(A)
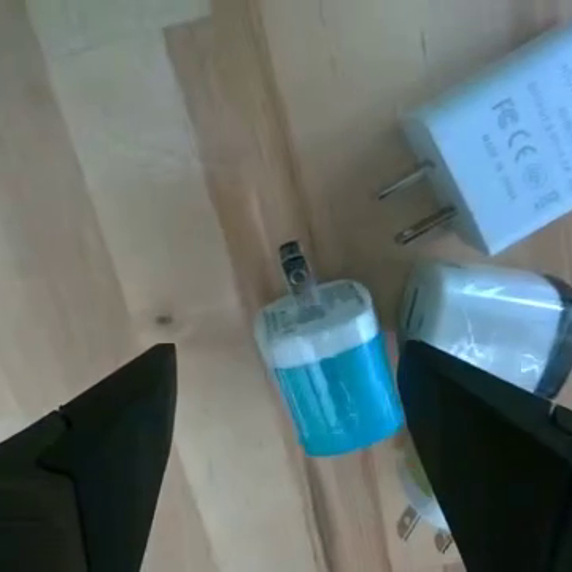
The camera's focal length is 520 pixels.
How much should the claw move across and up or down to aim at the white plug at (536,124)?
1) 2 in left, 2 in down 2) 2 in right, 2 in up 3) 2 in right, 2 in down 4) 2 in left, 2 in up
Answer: 2
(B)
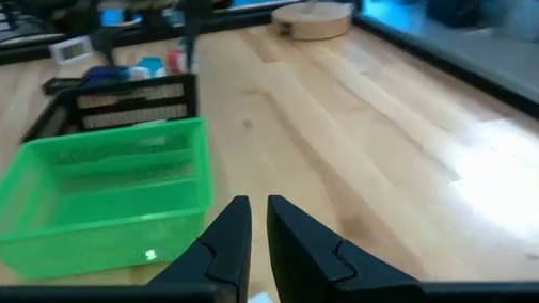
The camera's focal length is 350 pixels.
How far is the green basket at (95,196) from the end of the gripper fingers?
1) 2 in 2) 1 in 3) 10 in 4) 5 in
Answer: 3
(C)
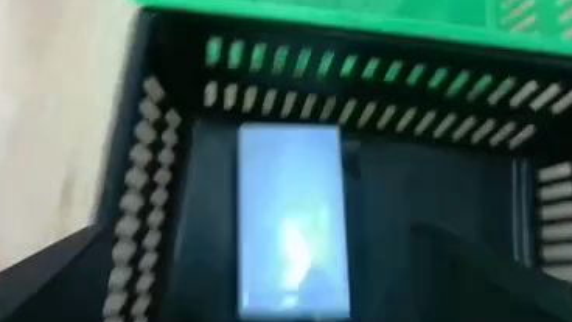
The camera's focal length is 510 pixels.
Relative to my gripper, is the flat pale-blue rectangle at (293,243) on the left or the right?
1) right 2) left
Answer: 1
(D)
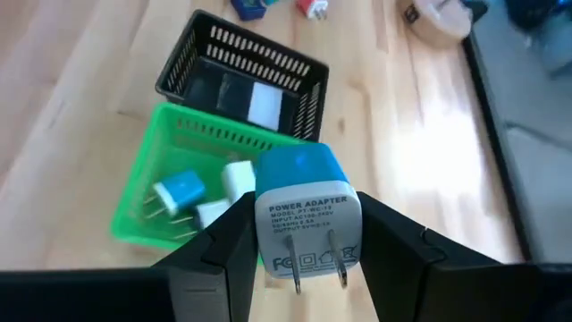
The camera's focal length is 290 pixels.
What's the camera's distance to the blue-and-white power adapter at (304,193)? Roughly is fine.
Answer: 3 in
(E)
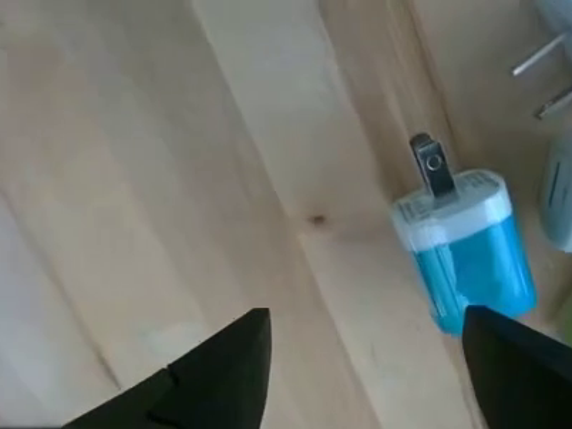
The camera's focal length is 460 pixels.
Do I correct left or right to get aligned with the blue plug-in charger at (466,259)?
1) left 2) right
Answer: 2
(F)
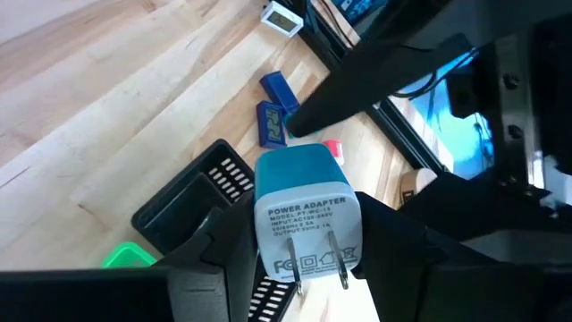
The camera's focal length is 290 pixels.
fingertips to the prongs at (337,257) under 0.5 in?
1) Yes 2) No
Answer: 2
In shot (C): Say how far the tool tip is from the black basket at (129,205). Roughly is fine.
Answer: 2 in
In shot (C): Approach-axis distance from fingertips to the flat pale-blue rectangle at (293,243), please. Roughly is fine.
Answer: 2 in
